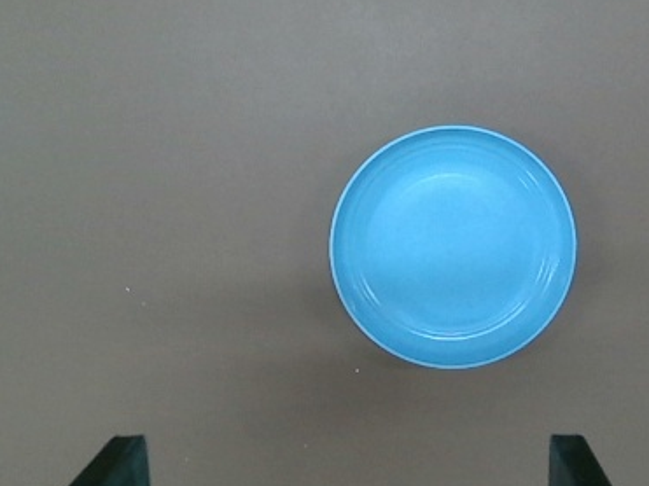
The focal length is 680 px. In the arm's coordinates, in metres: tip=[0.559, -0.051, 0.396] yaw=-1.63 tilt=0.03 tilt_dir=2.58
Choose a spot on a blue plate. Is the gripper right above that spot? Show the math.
Blue plate: pixel (452, 235)
Where the gripper would land: (389, 215)
Gap right in the picture ≈ 0.052 m
Gap up in the picture ≈ -0.017 m
Picture right, in the arm's axes = (cos(yaw), sin(yaw)) = (cos(-1.63), sin(-1.63)) = (-0.059, -0.998)
Picture up, in the arm's axes = (-sin(yaw), cos(yaw)) = (0.998, -0.059)
Move = gap right × picture right + gap up × picture up = 0.052 × (-0.059, -0.998) + (-0.017) × (0.998, -0.059) = (-0.020, -0.051) m
Target = tip + move = (0.559, -0.051) + (-0.020, -0.051) = (0.539, -0.102) m
Distance to move = √((-0.020)² + (-0.051)²) = 0.055 m
Lined up (within 0.02 m)? 0.055 ≥ 0.02, so no
